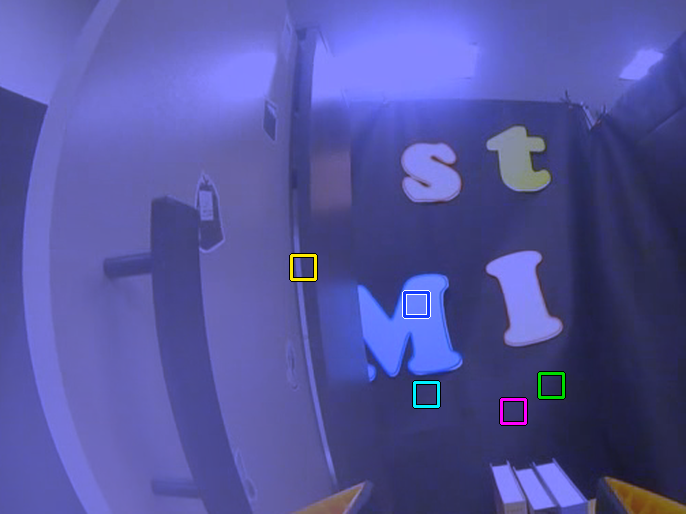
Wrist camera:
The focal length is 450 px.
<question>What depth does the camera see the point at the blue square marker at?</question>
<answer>114.9 cm</answer>
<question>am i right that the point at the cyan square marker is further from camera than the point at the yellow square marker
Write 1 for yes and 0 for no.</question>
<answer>1</answer>
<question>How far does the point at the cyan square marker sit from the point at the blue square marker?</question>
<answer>27.3 cm</answer>
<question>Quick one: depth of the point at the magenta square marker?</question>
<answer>99.6 cm</answer>
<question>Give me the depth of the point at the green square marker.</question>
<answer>99.9 cm</answer>
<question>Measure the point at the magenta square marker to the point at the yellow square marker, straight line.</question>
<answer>83.1 cm</answer>
